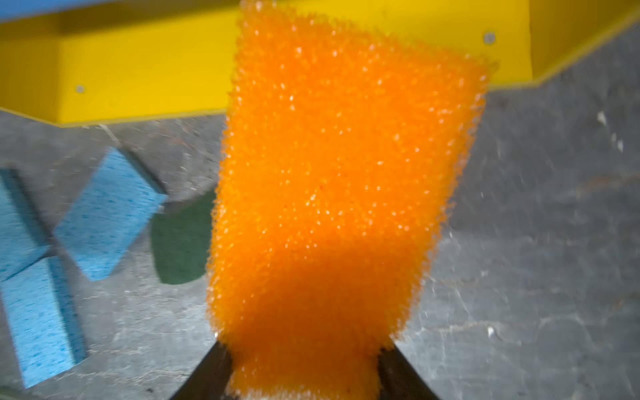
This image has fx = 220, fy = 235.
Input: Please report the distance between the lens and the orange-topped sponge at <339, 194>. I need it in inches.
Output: 2.4 inches
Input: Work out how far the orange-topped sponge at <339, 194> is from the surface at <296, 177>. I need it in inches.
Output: 0.5 inches
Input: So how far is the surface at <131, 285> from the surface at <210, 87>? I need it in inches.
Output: 8.8 inches
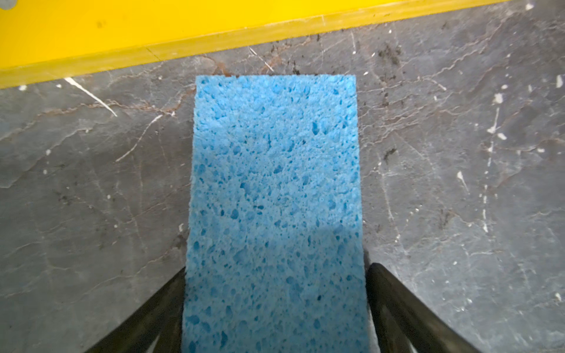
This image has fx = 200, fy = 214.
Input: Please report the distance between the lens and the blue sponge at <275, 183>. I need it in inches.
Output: 3.4 inches
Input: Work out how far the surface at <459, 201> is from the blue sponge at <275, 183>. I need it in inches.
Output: 3.6 inches
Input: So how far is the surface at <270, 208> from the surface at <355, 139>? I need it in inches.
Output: 1.9 inches
